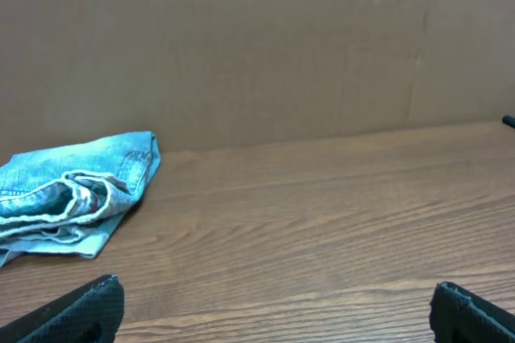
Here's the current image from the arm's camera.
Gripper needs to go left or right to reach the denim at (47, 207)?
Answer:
left
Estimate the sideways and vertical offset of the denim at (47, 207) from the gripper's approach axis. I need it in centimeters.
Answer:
left by 25.7 cm, down by 11.1 cm
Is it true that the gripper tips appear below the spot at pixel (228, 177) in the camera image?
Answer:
yes
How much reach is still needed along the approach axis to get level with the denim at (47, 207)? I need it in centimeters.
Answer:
23.3 cm
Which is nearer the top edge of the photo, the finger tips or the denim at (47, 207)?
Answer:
the denim at (47, 207)
